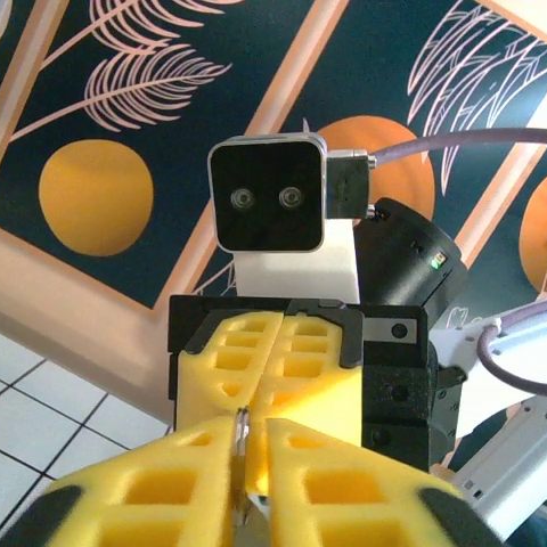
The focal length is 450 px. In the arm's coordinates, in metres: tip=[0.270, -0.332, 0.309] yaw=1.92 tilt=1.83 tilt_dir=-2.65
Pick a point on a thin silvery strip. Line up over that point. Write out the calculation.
Thin silvery strip: pixel (242, 438)
Spot straight below the gripper: below the image
Gap right in the image ≈ -0.004 m
Gap up in the image ≈ -0.007 m (measured parallel to the ground, though from here the point appears above the landing spot)
Image right, in the arm's axes = (cos(yaw), sin(yaw)) = (cos(1.92), sin(1.92)) = (-0.342, 0.940)
Image up, in the arm's axes = (-sin(yaw), cos(yaw)) = (-0.940, -0.342)
Move = gap right × image right + gap up × image up = -0.004 × (-0.342, 0.940) + (-0.007) × (-0.940, -0.342) = (0.008, -0.001) m
New position = tip + move = (0.270, -0.332) + (0.008, -0.001) = (0.278, -0.333) m
Distance to move = √(0.008² + (-0.001)²) = 0.008 m
Lined up before moving (within 0.02 m)? 0.008 < 0.02, so yes
